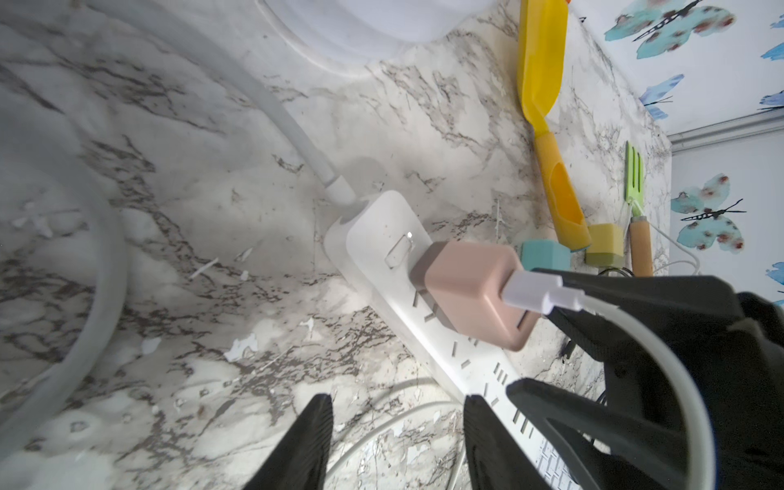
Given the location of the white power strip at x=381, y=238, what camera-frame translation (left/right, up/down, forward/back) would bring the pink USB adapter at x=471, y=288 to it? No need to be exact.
Left 0.04m, up 0.02m, forward 0.02m.
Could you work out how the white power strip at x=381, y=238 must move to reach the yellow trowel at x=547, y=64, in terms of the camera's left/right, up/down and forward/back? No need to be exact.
Right 0.14m, up 0.14m, forward 0.11m.
